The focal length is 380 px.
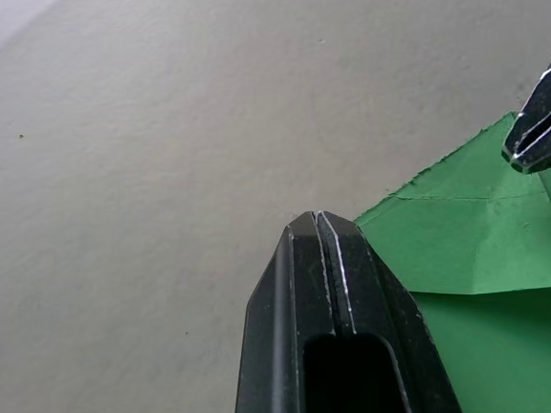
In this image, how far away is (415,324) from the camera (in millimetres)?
62

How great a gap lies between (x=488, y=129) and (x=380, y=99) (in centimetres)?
3.7

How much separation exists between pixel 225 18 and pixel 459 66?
97 millimetres

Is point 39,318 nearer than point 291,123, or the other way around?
point 39,318

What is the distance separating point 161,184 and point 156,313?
40mm

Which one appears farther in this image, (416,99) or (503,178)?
(416,99)

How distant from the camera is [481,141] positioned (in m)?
0.121

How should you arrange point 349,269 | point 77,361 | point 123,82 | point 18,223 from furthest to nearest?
point 123,82 → point 18,223 → point 77,361 → point 349,269

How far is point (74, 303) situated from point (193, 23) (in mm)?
120

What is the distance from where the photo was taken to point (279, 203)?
0.112 meters

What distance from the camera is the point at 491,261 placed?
9.6 cm

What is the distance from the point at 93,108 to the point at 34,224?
47mm

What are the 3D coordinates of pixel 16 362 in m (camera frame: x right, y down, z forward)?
(-0.062, 0.038, 0.092)

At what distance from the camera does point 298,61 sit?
0.144 meters

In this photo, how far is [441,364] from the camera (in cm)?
5.8

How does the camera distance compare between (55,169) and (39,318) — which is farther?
(55,169)

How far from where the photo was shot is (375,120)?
0.127 m

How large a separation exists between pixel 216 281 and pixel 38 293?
0.156ft

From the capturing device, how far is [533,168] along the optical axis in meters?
0.090

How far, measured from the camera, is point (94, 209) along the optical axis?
11.4 centimetres

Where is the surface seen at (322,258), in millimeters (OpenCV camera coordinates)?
(9, 10, 70)

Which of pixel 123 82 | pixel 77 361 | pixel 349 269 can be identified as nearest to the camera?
pixel 349 269

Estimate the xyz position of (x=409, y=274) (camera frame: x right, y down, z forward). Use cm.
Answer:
(3.5, 1.8, 9.7)
